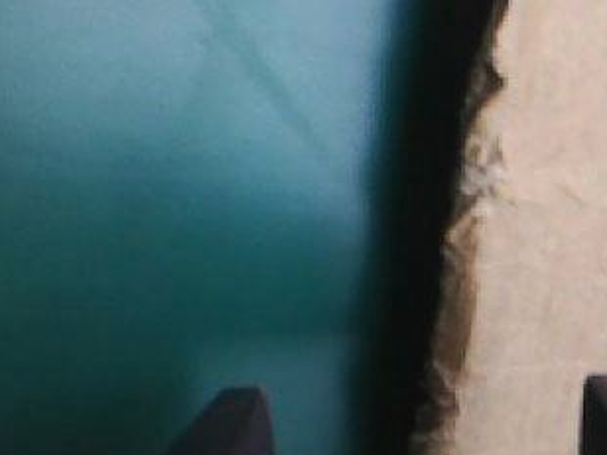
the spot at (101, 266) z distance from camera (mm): 128
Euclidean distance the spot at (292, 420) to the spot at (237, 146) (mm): 42
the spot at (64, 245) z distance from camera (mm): 126
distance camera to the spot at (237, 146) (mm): 133
